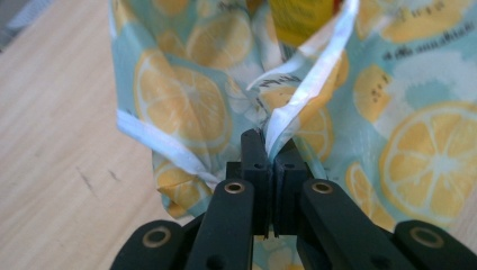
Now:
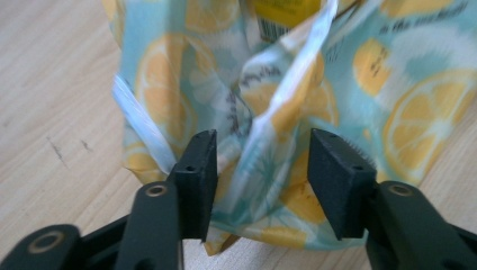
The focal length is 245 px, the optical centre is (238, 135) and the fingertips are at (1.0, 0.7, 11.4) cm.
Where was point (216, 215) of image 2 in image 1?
[258, 256]
